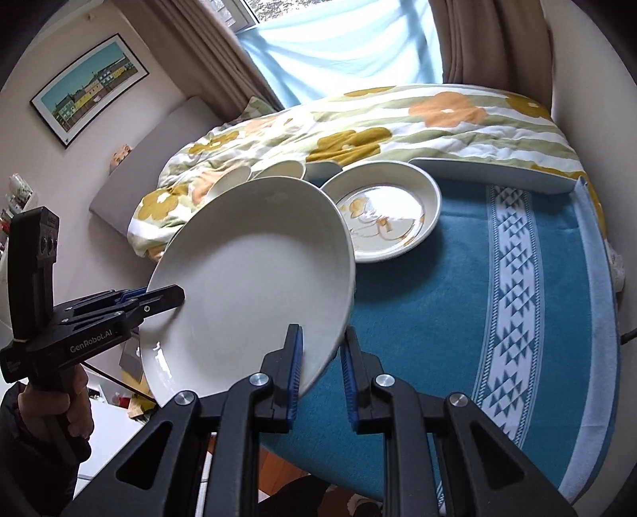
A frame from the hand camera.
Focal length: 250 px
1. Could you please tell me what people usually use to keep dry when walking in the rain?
An umbrella
2. I want to know how far the flowered quilt at pixel (x=398, y=119) is from the pale tray at pixel (x=494, y=173). Report lengths in cm. Leave out the unit.
61.3
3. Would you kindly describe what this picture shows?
Black gripper jaws reach toward a large white plate and other dishes on a bed with a blue cover and a flowered quilt, while a hand holds another gripper at the left.
4. Quick one: depth of point (x=383, y=421) (cm)? Leave out the unit.
6.4
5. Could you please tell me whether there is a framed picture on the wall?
Yes, a framed picture hangs on the wall.
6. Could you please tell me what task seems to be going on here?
Handling plates on a bed
7. What's the distance to the flowered quilt at pixel (x=398, y=119) from the camera position (cm)? Leave out the unit.
69.6
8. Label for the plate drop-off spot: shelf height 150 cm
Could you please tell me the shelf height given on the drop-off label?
150 cm
